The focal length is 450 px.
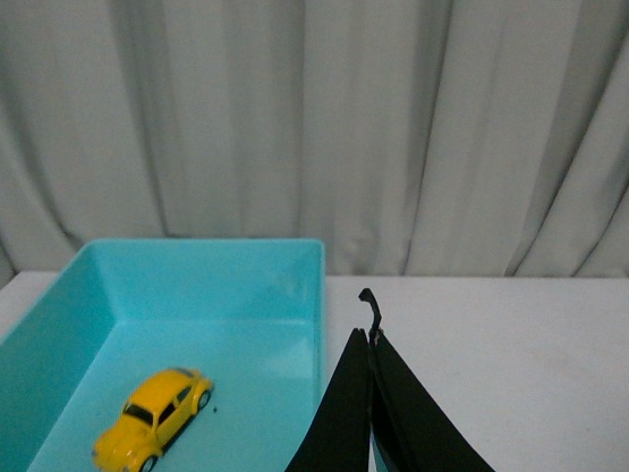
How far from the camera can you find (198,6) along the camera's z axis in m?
0.402

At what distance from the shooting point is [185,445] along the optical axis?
14.52 inches

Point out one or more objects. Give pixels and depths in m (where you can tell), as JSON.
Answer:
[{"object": "yellow beetle toy", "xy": [153, 422], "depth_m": 0.344}, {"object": "turquoise bin", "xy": [209, 258]}]

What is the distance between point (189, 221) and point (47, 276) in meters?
0.217

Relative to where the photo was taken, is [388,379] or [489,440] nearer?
[388,379]

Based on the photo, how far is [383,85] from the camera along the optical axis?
44.2 centimetres

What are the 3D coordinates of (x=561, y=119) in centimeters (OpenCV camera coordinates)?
(25.6, -12.0, 46.3)

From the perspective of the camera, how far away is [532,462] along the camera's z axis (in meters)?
0.368

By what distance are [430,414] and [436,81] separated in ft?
1.420

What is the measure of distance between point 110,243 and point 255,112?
0.199m

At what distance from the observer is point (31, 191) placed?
1.670 ft

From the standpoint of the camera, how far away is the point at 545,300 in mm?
548

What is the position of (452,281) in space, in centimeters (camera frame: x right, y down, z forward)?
(17.7, 5.9, 57.9)

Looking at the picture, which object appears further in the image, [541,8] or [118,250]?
[118,250]

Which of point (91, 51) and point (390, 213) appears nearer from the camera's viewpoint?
point (91, 51)

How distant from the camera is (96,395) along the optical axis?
16.43 inches

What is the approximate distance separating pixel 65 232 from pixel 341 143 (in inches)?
14.23

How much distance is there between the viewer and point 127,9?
416 millimetres
